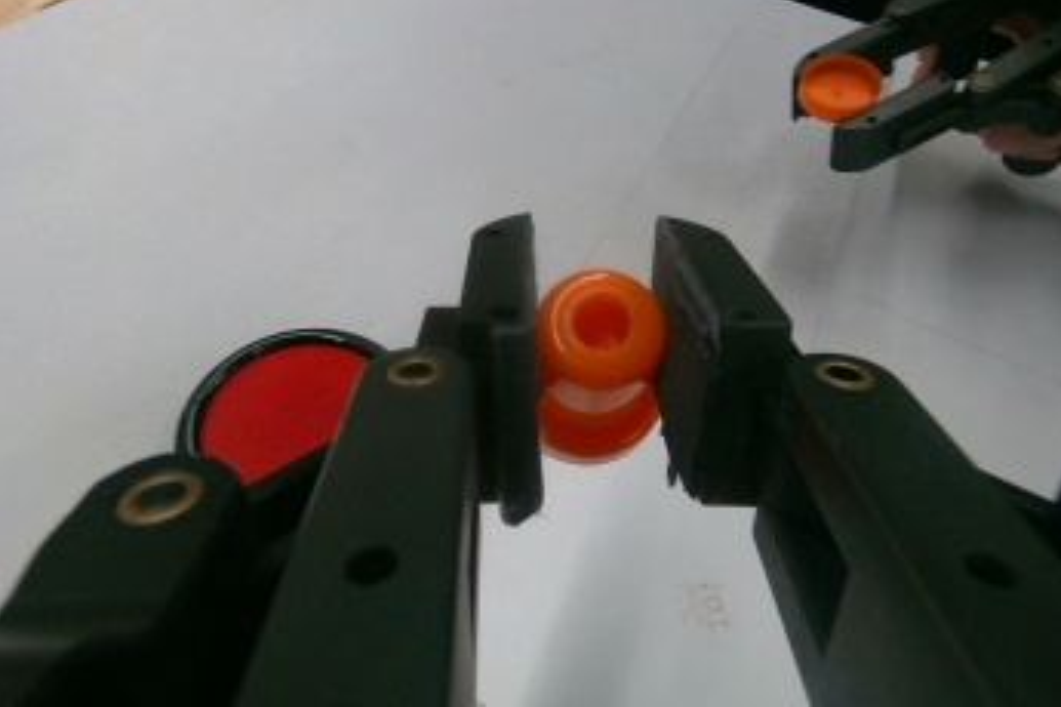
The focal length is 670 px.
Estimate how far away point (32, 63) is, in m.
0.292
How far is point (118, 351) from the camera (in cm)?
21.2
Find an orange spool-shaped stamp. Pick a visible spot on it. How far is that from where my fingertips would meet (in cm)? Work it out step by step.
Where the fingertips would meet: at (577, 309), depth ≈ 10.8 cm
Orange spool-shaped stamp: at (598, 315), depth ≈ 10.0 cm
Ahead = object depth - fingertip depth = 10.0 - 10.8 = -0.8 cm
Right of the fingertips ≈ 0.3 cm
Down from the fingertips ≈ 0.1 cm
Total distance = sqrt(ahead^2 + right^2 + down^2) = sqrt((-0.8)^2 + 0.3^2 + 0.1^2) = 0.9 cm
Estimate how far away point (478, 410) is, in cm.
7.8
